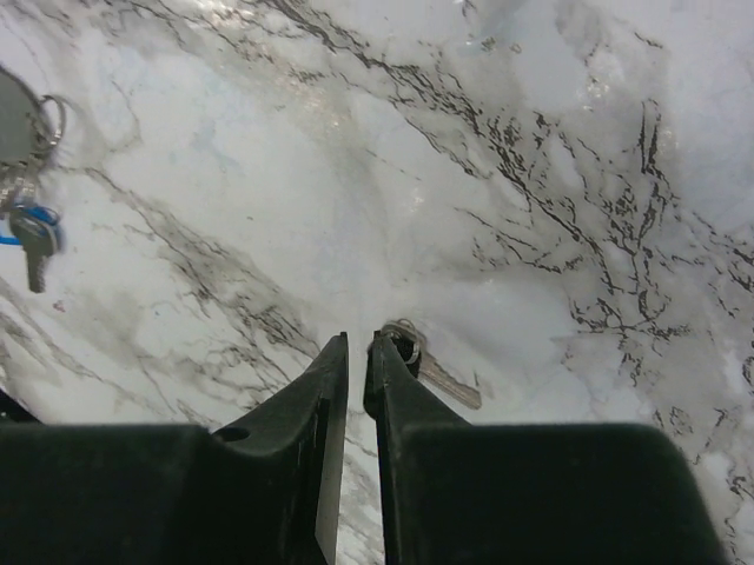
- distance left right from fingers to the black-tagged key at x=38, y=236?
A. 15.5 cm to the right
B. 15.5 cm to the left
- B.
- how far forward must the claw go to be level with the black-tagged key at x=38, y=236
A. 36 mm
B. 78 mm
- B.
